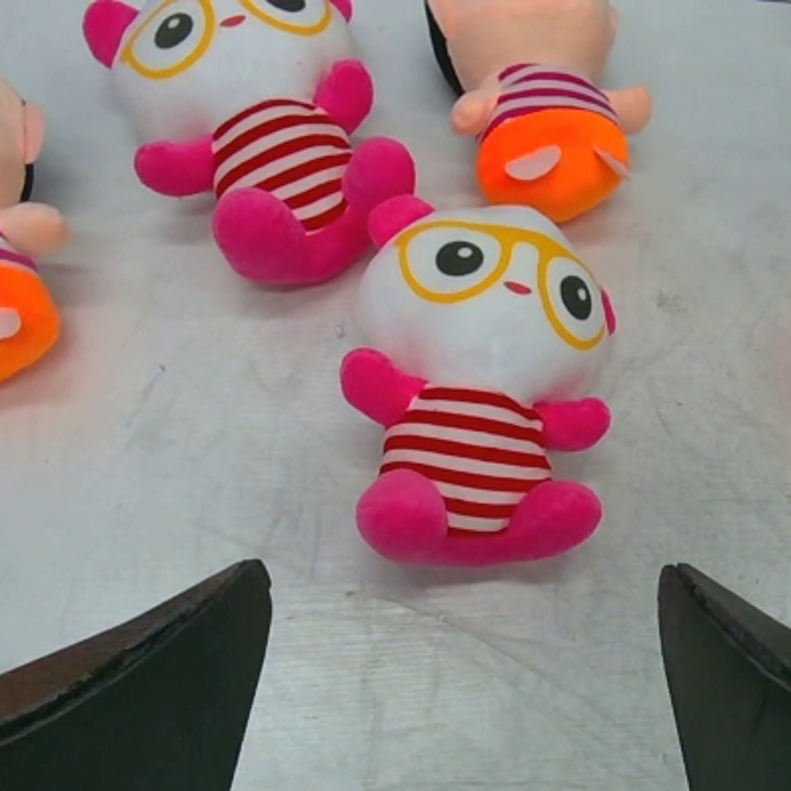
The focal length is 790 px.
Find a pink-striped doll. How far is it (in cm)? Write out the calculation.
Position in the image: (246, 94)
Opposite edges: (135, 169), (371, 79)
Size in the image = √((371 - 135)² + (169 - 79)²) = 253 px
Real size ≈ 13.3 cm
Distance from the camera = focal length · real size / size in the image = 790 · 13.3 / 253 = 41.5 cm
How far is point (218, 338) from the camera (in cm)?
42.3
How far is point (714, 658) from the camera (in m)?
0.111
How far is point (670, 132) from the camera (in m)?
0.512
